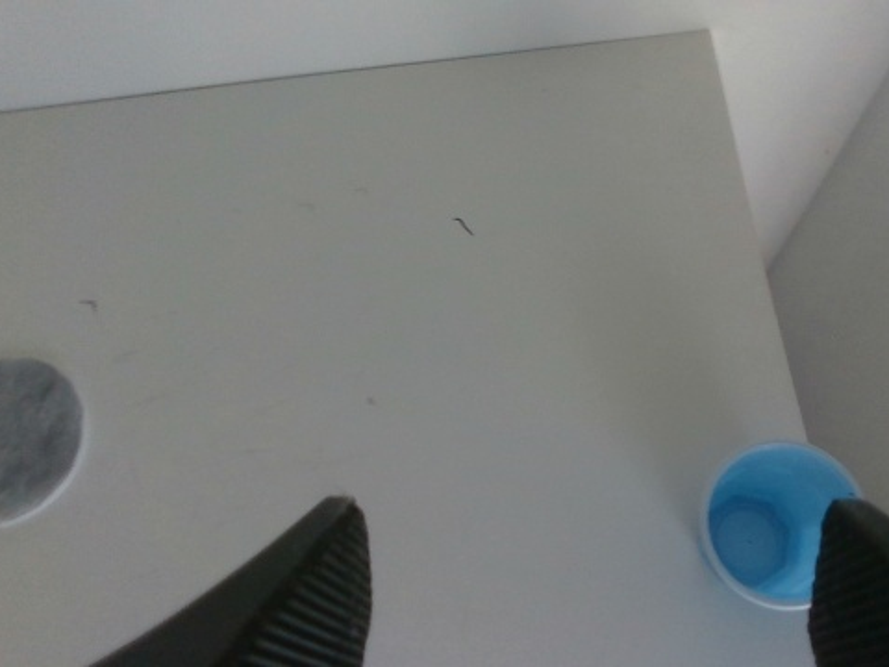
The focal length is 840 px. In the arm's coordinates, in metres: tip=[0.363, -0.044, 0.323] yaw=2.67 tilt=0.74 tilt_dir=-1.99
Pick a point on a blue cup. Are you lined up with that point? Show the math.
Blue cup: pixel (778, 482)
Where the gripper would land, going straight down: (595, 639)
Error right in the image: about 0.090 m
Error up in the image: about 0.070 m
Image right, in the arm's axes = (cos(yaw), sin(yaw)) = (cos(2.67), sin(2.67)) = (-0.891, 0.454)
Image up, in the arm's axes = (-sin(yaw), cos(yaw)) = (-0.454, -0.891)
Move = error right * image right + error up * image up = 0.090 * (-0.891, 0.454) + 0.070 * (-0.454, -0.891) = (-0.112, -0.022) m
Target = tip + move = (0.363, -0.044) + (-0.112, -0.022) = (0.251, -0.066) m
Length of the move = sqrt((-0.112)^2 + (-0.022)^2) = 0.114 m
Lined up (within 0.02 m)? 0.114 >= 0.02, so no
